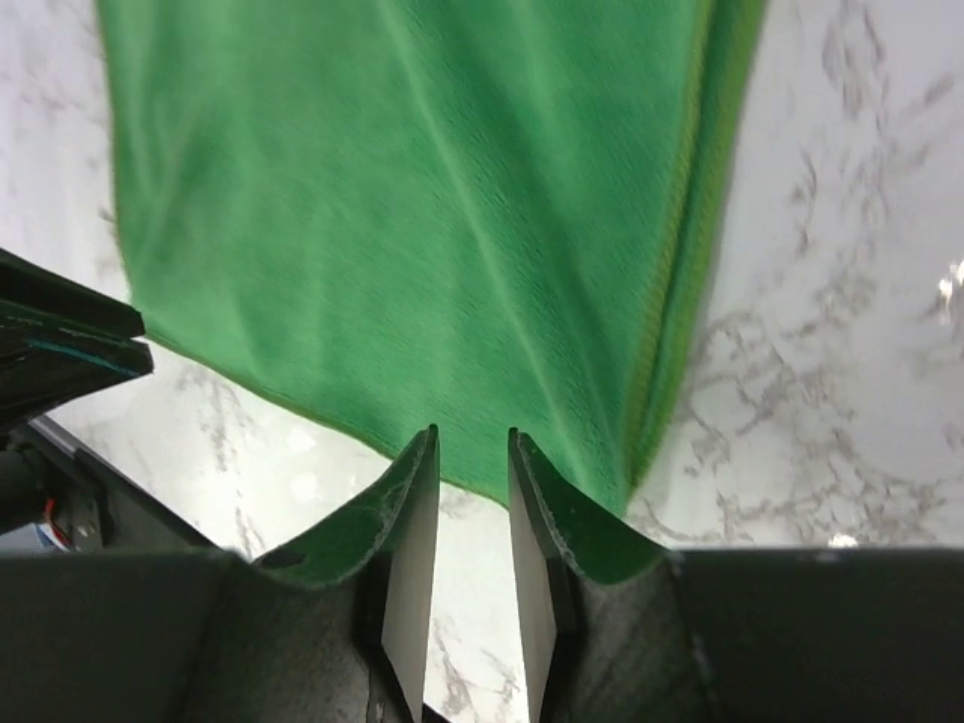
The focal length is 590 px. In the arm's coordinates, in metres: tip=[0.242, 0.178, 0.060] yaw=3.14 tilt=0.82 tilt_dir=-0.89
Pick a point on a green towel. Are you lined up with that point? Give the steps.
Green towel: at (407, 214)
Going straight down, the gripper lands at: (544, 403)
Offset right in the picture ≈ -0.057 m
Offset up in the picture ≈ 0.056 m
Picture right, in the arm's axes = (cos(yaw), sin(yaw)) = (cos(3.14), sin(3.14)) = (-1.000, 0.002)
Picture up, in the arm's axes = (-sin(yaw), cos(yaw)) = (-0.002, -1.000)
Move = offset right × picture right + offset up × picture up = -0.057 × (-1.000, 0.002) + 0.056 × (-0.002, -1.000) = (0.057, -0.056) m
Target = tip + move = (0.242, 0.178) + (0.057, -0.056) = (0.299, 0.122) m
Distance to move = √(0.057² + (-0.056)²) = 0.080 m
Lined up (within 0.02 m)? 0.080 ≥ 0.02, so no
